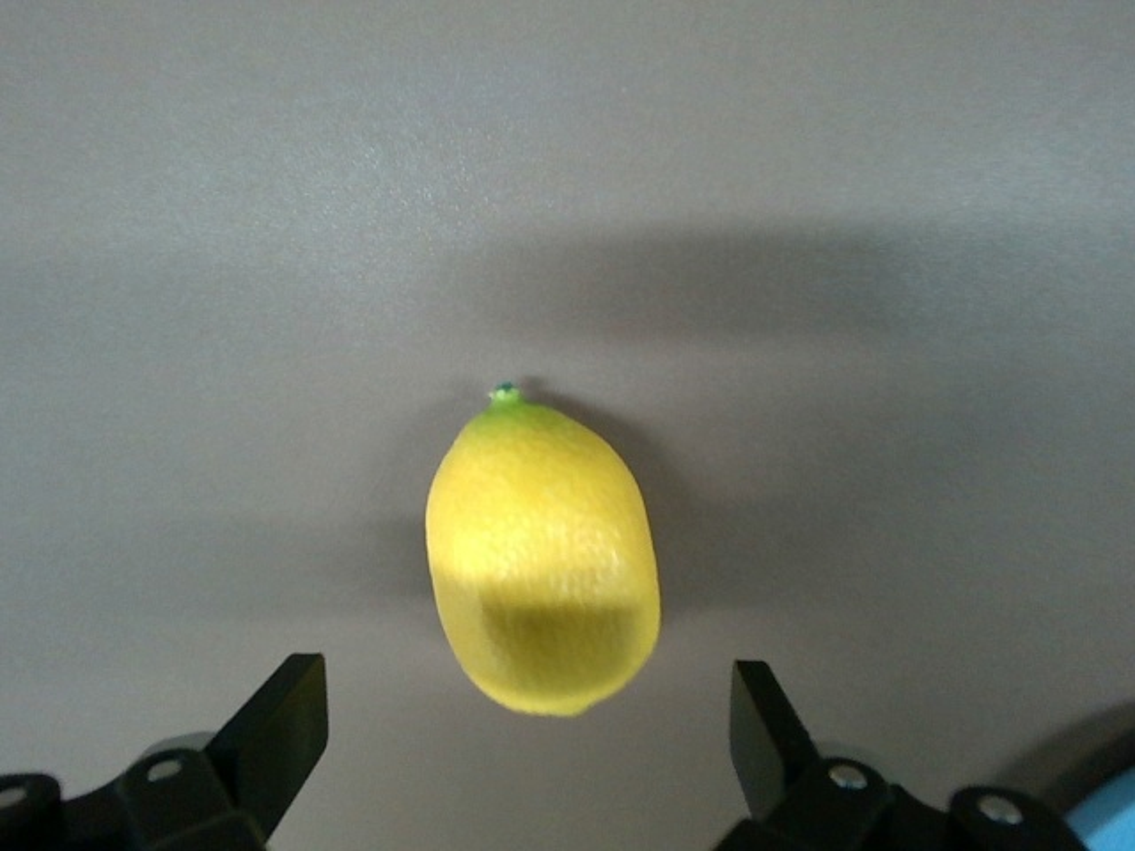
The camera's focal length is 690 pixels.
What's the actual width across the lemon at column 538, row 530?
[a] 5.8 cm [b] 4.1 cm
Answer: [a]
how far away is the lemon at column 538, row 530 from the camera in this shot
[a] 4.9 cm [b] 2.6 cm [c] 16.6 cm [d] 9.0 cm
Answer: [c]
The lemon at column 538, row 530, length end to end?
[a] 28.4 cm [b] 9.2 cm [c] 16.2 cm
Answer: [b]
